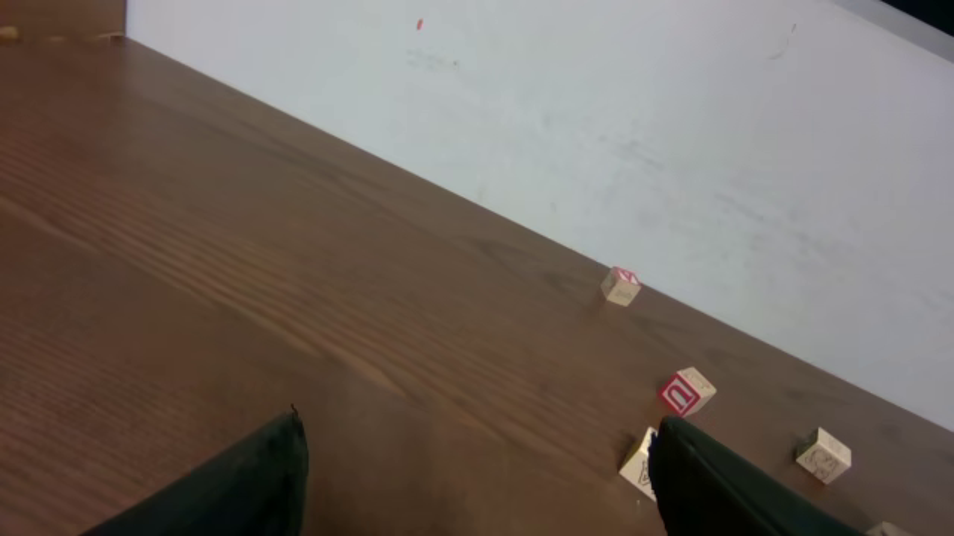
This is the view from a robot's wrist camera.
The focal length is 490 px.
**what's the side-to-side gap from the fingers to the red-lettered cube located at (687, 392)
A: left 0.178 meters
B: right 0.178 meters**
B

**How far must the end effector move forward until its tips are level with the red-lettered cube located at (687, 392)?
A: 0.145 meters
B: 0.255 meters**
B

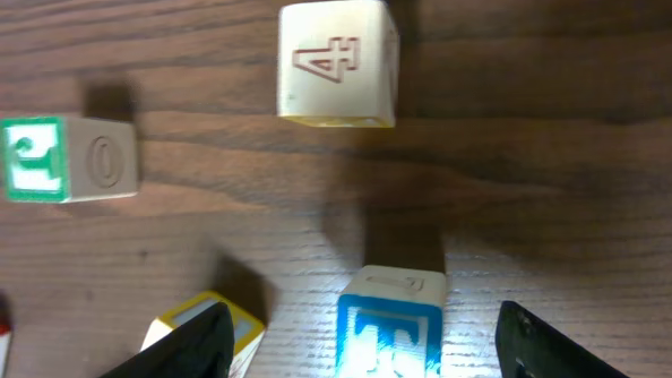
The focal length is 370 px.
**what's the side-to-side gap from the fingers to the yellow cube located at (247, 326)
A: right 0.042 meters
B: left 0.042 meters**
B

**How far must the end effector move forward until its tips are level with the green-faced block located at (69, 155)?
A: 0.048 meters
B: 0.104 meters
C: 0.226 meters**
A

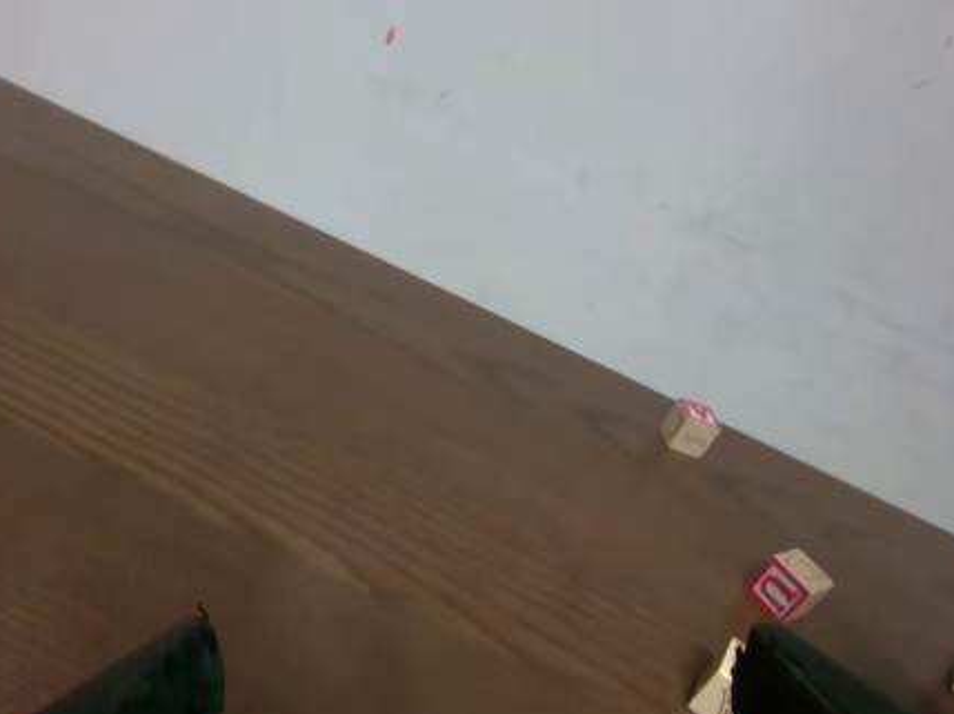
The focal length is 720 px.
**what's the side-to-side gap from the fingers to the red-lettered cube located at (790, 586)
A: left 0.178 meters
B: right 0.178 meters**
B

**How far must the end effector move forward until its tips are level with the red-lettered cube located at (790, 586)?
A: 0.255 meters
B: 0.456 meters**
A

